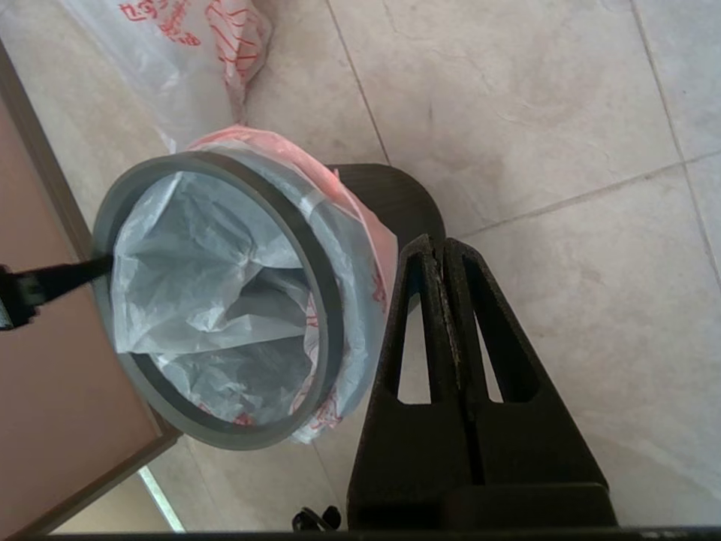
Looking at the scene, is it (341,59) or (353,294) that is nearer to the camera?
(353,294)

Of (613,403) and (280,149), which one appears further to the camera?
(613,403)

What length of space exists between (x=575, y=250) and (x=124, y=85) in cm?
73.0

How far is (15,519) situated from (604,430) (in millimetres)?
827

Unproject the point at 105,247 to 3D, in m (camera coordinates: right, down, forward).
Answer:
(-0.222, -0.020, 0.444)

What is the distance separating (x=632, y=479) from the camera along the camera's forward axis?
56.4 cm

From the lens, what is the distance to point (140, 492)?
1.039 meters

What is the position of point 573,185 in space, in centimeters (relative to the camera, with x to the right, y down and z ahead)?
(23.2, -9.2, 51.0)

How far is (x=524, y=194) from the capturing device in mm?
538

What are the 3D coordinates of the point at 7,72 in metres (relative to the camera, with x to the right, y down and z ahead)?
(-0.624, -0.352, 0.915)

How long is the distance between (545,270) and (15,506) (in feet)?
2.677

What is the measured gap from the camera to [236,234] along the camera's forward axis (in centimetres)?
48.1

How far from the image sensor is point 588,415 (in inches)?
22.48

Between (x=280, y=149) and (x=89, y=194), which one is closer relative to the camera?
(x=280, y=149)

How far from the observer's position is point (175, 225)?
17.52 inches

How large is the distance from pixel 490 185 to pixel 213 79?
353 mm

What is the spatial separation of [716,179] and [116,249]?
567 millimetres

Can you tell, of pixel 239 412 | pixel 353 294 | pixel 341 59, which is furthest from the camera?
pixel 341 59

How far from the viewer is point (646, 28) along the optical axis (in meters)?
0.440

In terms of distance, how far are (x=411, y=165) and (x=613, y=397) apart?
1.210 ft

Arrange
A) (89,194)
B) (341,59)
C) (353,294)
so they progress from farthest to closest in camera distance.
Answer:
(89,194), (341,59), (353,294)

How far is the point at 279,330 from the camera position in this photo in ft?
1.758

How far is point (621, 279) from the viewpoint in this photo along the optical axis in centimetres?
51.1
